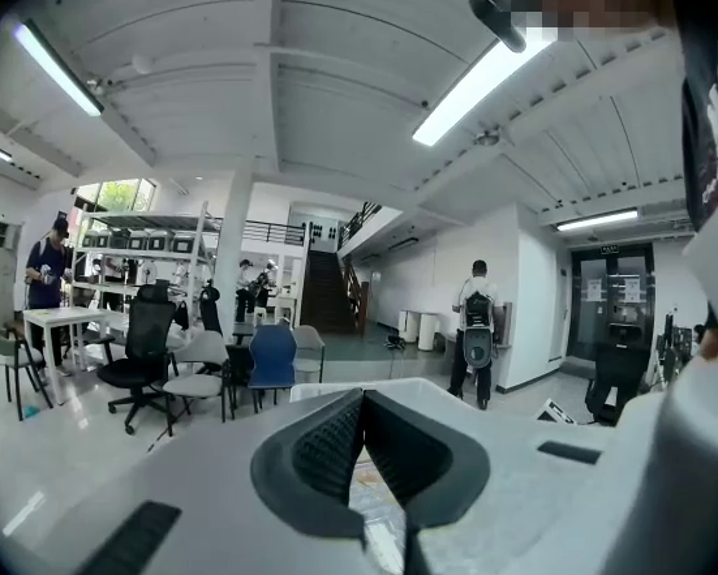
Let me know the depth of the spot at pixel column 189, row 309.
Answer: The camera is 1.51 meters from the spot at pixel column 189, row 309.
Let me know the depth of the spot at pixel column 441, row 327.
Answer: The camera is 3.62 meters from the spot at pixel column 441, row 327.
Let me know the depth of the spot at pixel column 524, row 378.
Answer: The camera is 2.38 meters from the spot at pixel column 524, row 378.
